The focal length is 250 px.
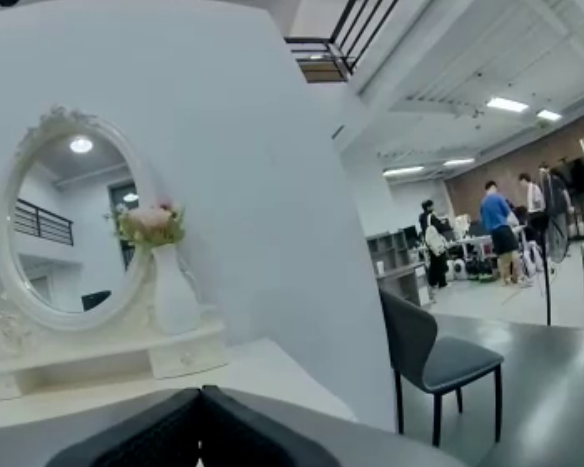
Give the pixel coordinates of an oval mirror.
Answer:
(67, 229)

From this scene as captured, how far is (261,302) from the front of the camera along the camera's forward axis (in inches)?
27.00

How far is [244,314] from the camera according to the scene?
0.66 metres

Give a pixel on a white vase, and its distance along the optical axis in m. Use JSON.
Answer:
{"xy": [166, 284], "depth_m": 0.492}

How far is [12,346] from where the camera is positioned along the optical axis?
14.58 inches

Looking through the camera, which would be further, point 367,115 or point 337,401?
point 367,115

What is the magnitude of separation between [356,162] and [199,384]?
4.66 meters

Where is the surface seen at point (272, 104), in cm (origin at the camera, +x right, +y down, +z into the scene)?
(-4.5, -44.0, 84.0)

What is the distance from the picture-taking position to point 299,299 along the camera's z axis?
72.9 cm

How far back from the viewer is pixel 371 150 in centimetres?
481.2

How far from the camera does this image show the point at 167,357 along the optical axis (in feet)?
1.44

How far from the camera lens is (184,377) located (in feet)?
1.43

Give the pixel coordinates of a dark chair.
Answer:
[441,369]

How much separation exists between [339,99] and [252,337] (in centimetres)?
309.3

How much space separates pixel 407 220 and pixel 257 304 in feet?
16.35

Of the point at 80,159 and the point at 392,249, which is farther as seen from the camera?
the point at 392,249

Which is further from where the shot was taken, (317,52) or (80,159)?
(317,52)

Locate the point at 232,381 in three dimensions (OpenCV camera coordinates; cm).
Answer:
(-9.4, 27.0, 40.7)

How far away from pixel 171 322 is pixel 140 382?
0.16m

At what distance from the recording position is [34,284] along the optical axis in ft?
1.51
